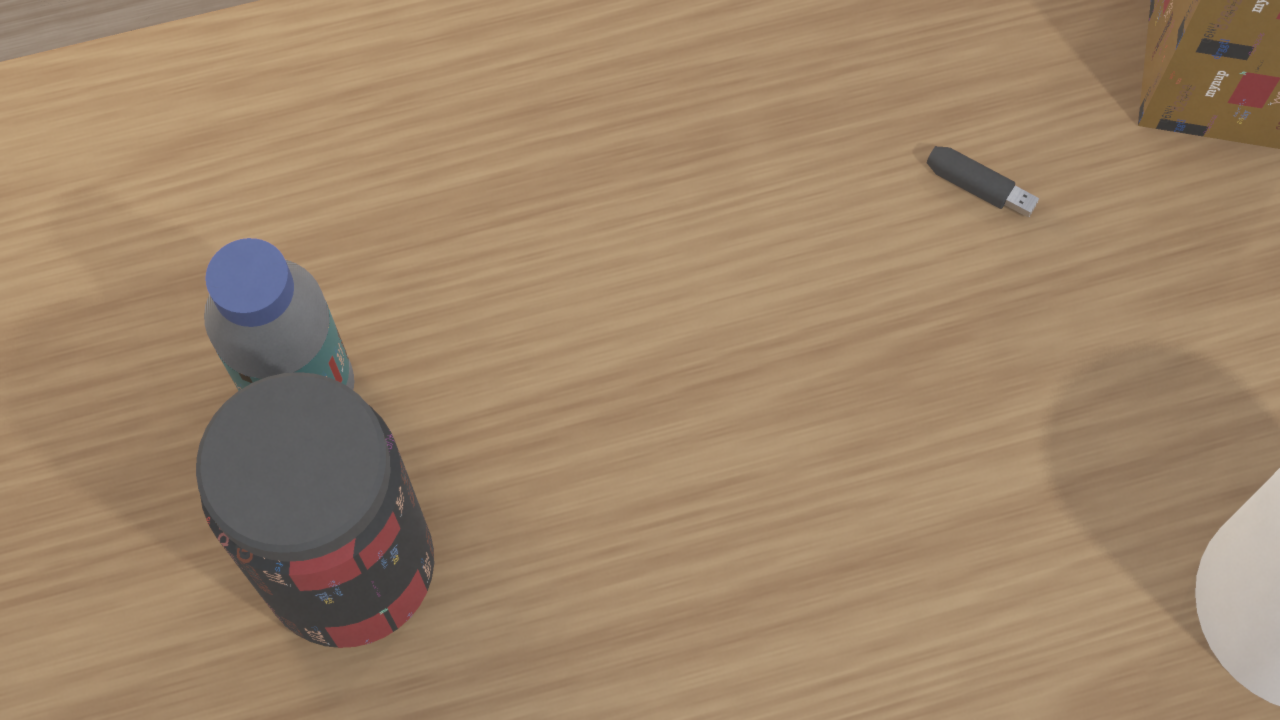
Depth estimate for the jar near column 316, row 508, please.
The jar near column 316, row 508 sits about 620mm away.
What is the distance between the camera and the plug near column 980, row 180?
801mm, roughly.
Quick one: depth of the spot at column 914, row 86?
Looks like 833mm.
